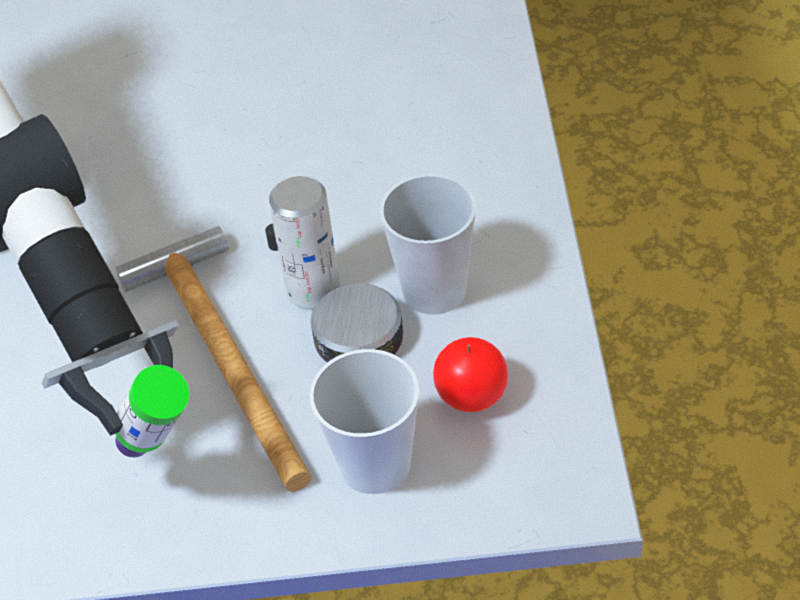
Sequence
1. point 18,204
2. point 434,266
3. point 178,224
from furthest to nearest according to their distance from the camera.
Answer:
point 178,224 → point 434,266 → point 18,204

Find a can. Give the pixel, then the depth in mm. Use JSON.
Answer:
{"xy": [304, 239], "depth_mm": 1416}

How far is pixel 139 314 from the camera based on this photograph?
1.504m

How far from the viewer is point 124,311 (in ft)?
4.202

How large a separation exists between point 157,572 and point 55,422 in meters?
0.198

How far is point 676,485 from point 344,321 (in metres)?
0.962

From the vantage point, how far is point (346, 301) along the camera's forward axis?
1.450m

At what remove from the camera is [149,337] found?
4.249 feet

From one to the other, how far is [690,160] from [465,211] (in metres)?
1.325

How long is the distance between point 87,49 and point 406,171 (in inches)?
16.92

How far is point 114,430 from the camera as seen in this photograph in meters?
1.257

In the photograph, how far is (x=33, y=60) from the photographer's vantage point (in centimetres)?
176.8

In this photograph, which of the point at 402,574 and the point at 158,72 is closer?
the point at 402,574

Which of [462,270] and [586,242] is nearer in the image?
[462,270]

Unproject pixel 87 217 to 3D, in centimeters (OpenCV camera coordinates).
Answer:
(-32.2, -8.5, 159.6)

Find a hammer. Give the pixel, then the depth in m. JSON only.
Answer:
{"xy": [219, 342], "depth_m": 1.440}

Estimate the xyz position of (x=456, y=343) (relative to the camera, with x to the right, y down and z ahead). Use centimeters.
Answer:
(5.0, 3.9, 137.8)

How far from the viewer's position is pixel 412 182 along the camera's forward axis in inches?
56.68

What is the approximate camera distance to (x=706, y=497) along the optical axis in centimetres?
222.9
